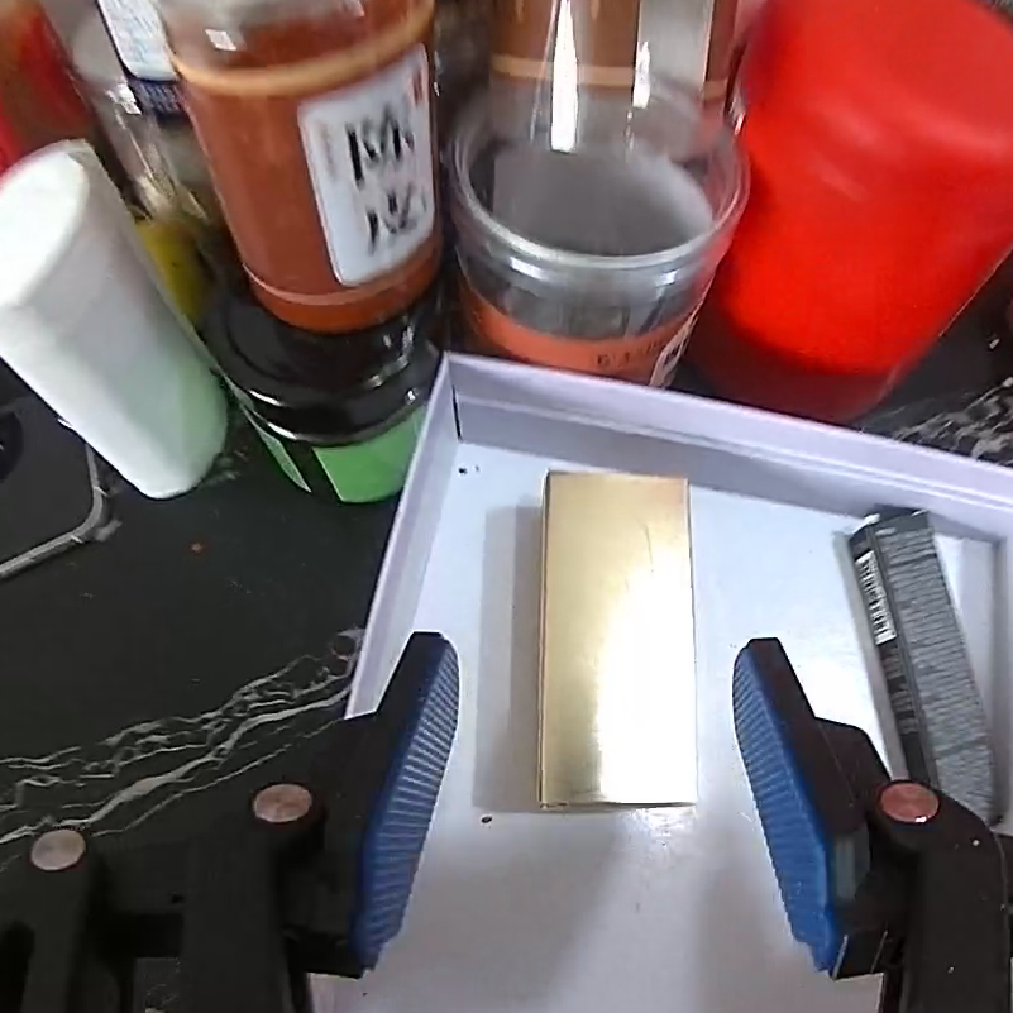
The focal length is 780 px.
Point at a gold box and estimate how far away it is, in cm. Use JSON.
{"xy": [615, 535], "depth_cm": 22.8}
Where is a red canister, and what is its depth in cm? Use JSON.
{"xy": [903, 130], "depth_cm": 16.8}
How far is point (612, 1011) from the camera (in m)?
0.203
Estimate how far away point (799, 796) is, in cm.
8.1
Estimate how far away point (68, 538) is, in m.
0.244
